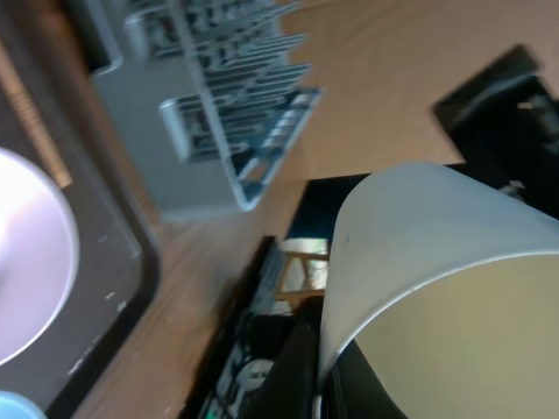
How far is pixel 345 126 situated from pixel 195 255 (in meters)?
0.55

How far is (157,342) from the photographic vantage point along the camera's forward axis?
0.40 metres

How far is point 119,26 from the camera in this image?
31.6 cm

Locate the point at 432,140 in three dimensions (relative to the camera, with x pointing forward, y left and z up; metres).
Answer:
(0.864, -0.362, 0.164)

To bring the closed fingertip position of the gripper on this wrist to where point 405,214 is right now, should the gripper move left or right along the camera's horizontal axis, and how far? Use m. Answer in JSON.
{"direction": "right", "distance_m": 0.022}

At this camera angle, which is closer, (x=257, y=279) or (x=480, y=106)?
(x=480, y=106)

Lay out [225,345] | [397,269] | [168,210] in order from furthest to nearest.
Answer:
[225,345]
[168,210]
[397,269]

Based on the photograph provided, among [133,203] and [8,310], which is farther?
[133,203]

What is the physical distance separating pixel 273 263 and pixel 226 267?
0.409ft

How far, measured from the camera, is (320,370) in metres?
0.07

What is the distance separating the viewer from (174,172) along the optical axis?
1.263 feet

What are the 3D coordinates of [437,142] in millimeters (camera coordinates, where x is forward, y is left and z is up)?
(863, -373, 159)

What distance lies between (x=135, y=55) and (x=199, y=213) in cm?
16.1

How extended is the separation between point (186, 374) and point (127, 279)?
149 millimetres

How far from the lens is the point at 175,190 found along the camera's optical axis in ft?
1.30

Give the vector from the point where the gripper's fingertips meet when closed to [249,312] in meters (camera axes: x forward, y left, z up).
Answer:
(0.453, 0.049, -0.114)

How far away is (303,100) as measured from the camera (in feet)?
2.24

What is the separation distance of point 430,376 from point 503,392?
0.02m

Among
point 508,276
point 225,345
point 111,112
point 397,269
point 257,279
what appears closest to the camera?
point 397,269

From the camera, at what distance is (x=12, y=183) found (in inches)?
9.46

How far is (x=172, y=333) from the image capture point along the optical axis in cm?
43.0

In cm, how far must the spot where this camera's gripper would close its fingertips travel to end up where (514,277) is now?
6.7

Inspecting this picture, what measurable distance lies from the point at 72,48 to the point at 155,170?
4.82 inches

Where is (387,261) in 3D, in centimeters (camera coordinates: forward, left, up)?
(7.4, -2.2, -1.0)

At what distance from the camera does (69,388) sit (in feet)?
1.00

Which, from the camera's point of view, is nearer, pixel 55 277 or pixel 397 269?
pixel 397 269

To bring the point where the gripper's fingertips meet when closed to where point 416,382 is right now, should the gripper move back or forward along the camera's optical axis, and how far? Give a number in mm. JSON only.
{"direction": "forward", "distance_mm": 22}
